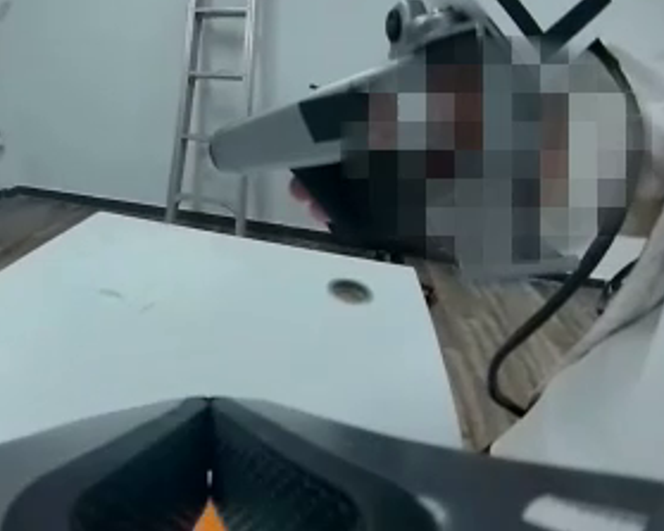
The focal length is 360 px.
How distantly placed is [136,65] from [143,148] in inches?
20.30

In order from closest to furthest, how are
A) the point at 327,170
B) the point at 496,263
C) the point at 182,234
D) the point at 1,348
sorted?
the point at 496,263 < the point at 327,170 < the point at 1,348 < the point at 182,234

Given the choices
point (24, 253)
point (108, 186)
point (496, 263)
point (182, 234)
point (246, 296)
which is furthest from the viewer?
point (108, 186)

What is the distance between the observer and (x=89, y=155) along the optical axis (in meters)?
1.88

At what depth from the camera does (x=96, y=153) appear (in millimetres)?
1883

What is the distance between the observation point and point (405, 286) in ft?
1.80

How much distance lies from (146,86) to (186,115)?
431 mm

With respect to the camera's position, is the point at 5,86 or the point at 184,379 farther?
the point at 5,86

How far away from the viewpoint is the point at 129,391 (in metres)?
0.28

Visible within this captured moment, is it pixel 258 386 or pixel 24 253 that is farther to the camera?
pixel 24 253

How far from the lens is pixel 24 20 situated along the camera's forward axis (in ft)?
4.61

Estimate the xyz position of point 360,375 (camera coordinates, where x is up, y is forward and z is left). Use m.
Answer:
(-0.111, 0.374, -0.032)

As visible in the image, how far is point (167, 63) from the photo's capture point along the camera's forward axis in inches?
65.84

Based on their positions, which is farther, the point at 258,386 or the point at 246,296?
the point at 246,296

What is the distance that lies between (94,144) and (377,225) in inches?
92.82

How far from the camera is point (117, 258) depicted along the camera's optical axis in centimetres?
44.4

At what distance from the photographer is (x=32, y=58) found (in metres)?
1.53

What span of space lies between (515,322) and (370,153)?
1990 millimetres

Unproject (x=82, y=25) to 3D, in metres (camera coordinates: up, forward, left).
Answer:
(1.471, 1.497, 1.398)

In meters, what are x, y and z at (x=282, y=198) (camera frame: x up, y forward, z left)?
(0.395, 2.100, 0.285)

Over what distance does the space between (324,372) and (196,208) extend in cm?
199.7

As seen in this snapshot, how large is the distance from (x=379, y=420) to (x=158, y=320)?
0.25 meters

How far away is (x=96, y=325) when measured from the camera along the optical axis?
0.33m
